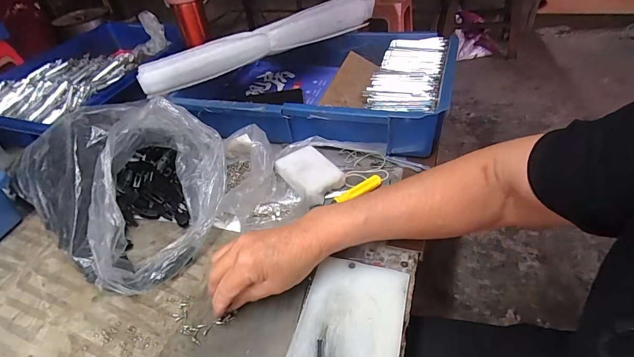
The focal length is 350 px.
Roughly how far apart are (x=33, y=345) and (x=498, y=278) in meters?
1.039

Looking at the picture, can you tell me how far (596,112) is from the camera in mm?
1462

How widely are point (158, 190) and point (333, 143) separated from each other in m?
0.249

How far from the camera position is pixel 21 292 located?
0.394 metres

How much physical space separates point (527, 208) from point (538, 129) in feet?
4.466

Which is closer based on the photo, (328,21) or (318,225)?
(318,225)

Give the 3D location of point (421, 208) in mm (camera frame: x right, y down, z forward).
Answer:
(98, 28, 327)

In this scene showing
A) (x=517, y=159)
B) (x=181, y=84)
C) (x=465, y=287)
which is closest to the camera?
(x=517, y=159)

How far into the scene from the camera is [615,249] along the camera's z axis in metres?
0.227

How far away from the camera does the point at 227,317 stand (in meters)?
0.343

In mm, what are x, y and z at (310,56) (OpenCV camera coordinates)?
(-11, -230, 662)

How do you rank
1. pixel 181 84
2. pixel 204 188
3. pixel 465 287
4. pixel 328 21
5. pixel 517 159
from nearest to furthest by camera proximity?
pixel 517 159 → pixel 204 188 → pixel 181 84 → pixel 328 21 → pixel 465 287

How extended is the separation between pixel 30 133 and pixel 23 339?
0.324m

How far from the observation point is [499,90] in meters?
1.583

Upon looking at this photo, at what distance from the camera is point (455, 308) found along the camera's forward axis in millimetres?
956

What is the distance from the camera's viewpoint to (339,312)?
0.325 meters

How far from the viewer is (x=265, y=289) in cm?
32.0

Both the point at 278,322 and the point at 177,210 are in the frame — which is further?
the point at 177,210

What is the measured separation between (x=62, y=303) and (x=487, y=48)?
2.067m

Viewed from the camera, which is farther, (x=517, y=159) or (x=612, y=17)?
(x=612, y=17)

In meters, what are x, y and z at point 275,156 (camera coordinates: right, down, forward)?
(-0.057, -0.030, 0.477)

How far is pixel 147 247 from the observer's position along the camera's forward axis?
0.423 metres

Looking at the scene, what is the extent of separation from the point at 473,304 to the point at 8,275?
3.230 feet
